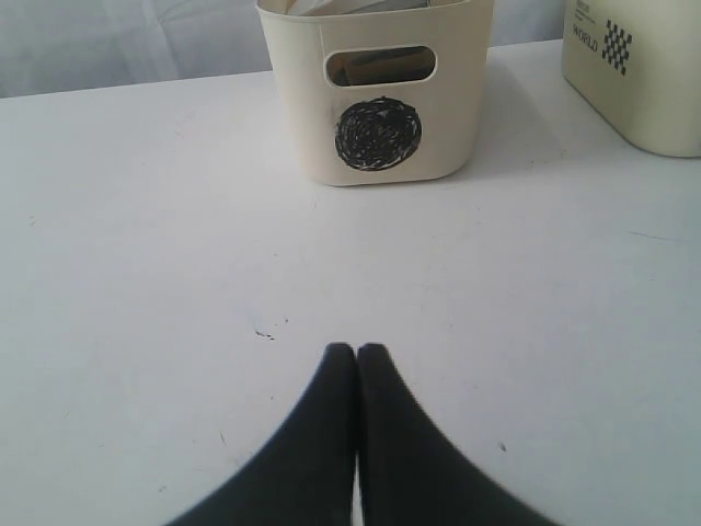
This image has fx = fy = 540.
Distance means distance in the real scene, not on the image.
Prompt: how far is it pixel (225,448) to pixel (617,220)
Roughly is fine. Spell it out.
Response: twenty-eight centimetres

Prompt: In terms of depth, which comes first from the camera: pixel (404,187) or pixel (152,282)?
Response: pixel (152,282)

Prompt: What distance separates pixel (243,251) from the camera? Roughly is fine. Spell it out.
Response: thirty-seven centimetres

